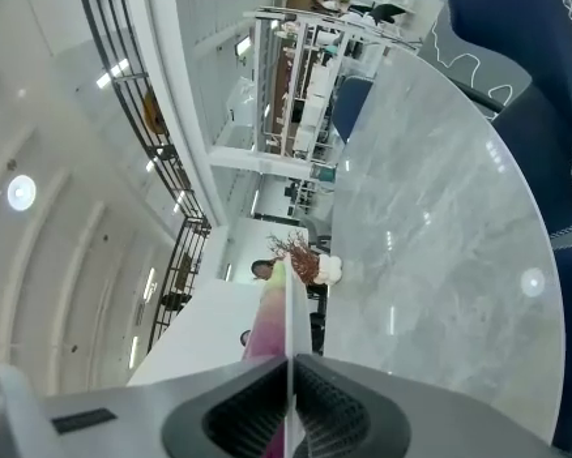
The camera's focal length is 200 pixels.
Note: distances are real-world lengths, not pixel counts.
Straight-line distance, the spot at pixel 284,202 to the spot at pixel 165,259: 5.399 metres.
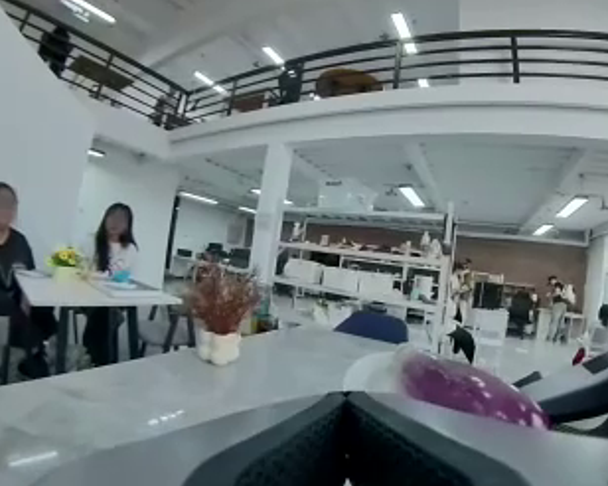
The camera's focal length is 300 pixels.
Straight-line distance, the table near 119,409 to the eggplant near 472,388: 0.564 metres.
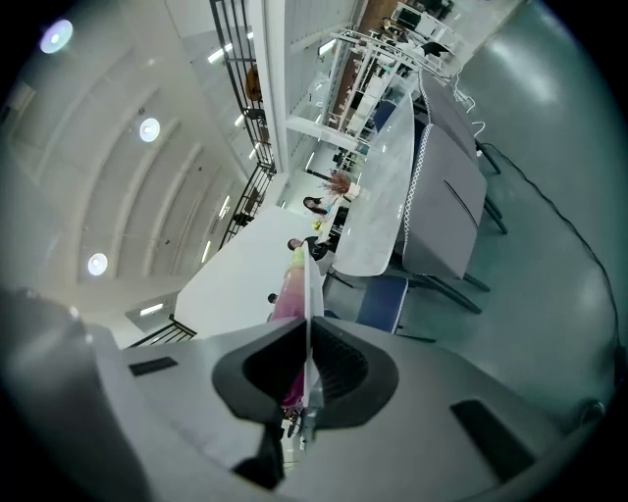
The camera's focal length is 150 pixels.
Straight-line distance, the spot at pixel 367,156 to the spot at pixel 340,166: 6.833 metres.
